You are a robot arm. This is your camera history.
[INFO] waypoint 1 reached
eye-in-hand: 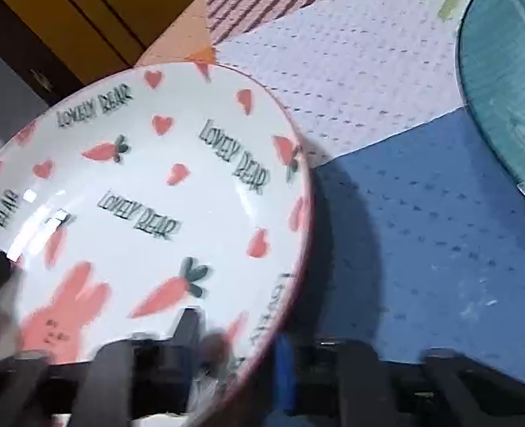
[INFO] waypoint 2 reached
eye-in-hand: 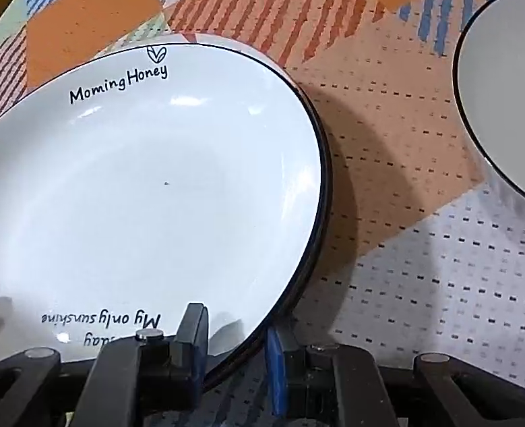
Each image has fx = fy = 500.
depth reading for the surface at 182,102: 229 millimeters
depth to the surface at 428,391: 81 millimeters
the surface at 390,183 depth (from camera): 230 millimeters
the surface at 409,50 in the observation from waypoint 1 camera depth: 234 millimeters
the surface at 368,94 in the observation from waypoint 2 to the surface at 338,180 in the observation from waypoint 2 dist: 52 millimeters
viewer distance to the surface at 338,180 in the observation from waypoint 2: 240 millimeters
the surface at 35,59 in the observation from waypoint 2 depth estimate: 383 millimeters
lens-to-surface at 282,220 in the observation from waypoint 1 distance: 172 millimeters
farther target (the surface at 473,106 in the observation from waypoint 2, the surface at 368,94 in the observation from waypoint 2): the surface at 368,94 in the observation from waypoint 2
